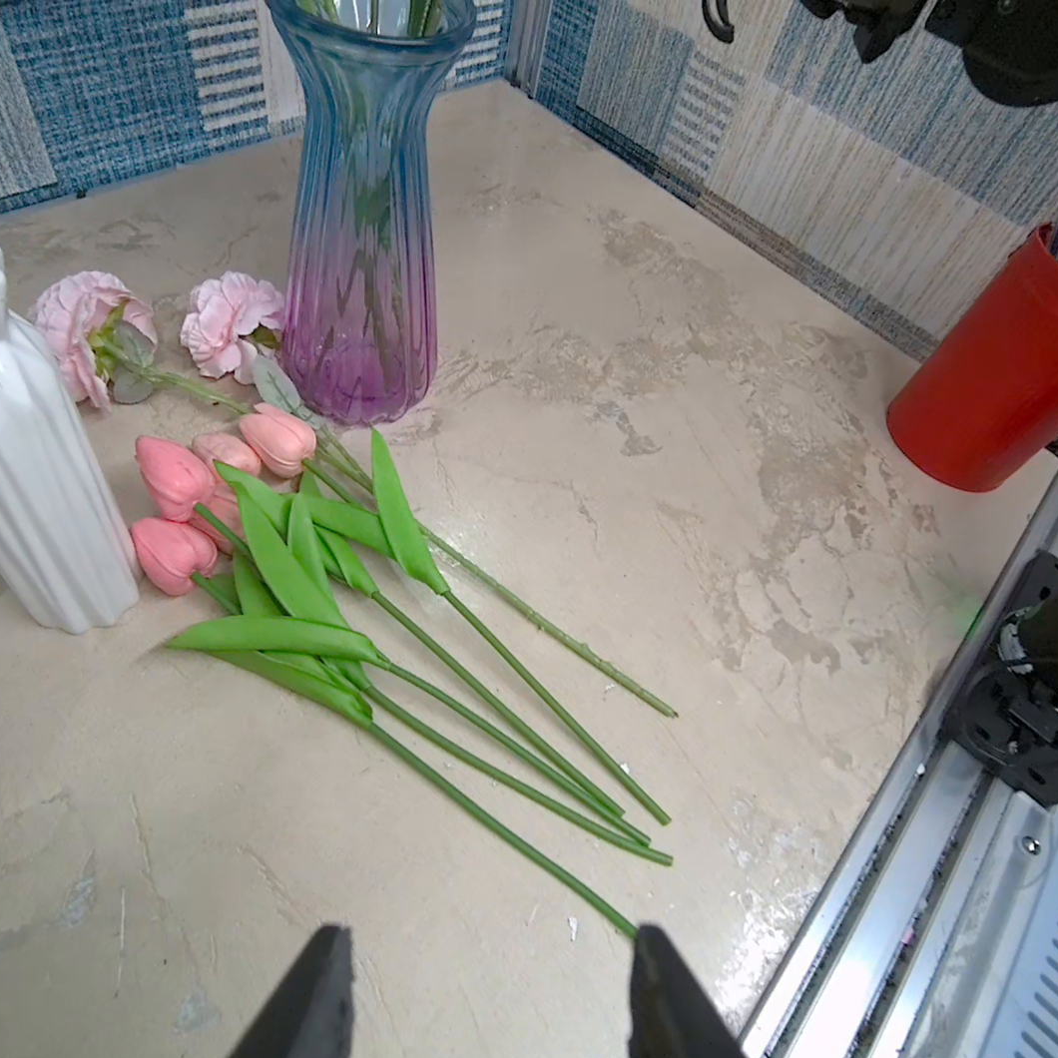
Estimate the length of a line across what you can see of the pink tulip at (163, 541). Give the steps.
True size ≈ 3.8 cm
Edges: (144, 519), (193, 574)
Apparent size = √((193 - 144)² + (574 - 519)²) = 74 px
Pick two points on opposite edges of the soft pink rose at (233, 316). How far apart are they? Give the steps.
True size ≈ 6.7 cm
Edges: (216, 377), (246, 275)
Apparent size = √((246 - 216)² + (377 - 275)²) = 106 px
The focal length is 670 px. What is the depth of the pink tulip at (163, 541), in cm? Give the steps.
Depth = focal length · true size / apparent size = 670 · 3.8 / 74 = 34.4 cm
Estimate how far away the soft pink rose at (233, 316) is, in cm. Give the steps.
Depth = focal length · true size / apparent size = 670 · 6.7 / 106 = 42.3 cm
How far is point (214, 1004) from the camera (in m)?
0.282
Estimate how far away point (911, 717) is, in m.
0.419
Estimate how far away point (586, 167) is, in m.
0.723
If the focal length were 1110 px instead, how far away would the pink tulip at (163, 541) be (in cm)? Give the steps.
Depth = focal length · true size / apparent size = 1110 · 3.8 / 74 = 57.0 cm
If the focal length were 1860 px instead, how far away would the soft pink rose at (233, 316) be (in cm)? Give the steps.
Depth = focal length · true size / apparent size = 1860 · 6.7 / 106 = 117.6 cm
